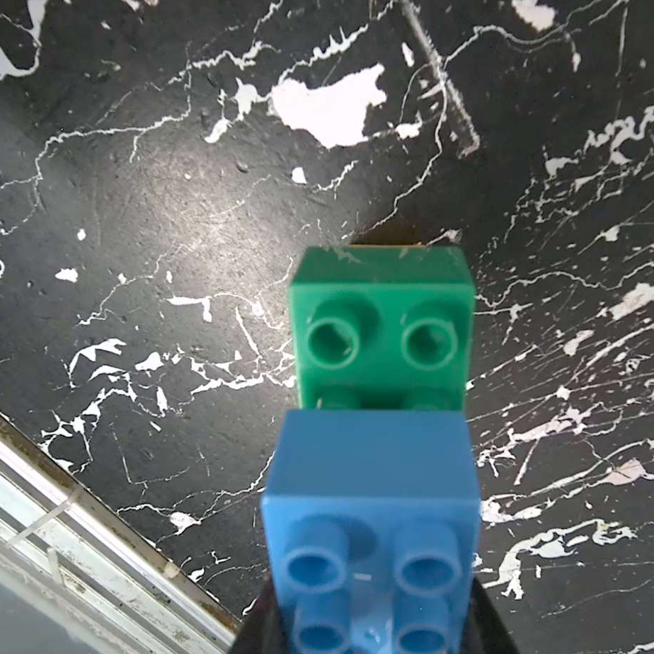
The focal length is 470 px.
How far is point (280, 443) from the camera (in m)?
0.078
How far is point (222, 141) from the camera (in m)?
0.177
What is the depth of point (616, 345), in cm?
21.1
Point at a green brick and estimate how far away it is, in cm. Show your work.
Pixel: (382, 304)
Edge pixels: (291, 328), (472, 328)
Size in pixels = 472 - 291 = 181 px
True size ≈ 3.4 cm
Distance from the camera = focal length × true size / size in pixels = 470 × 3.4 / 181 = 8.8 cm
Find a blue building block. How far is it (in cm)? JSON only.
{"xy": [373, 488], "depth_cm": 7.1}
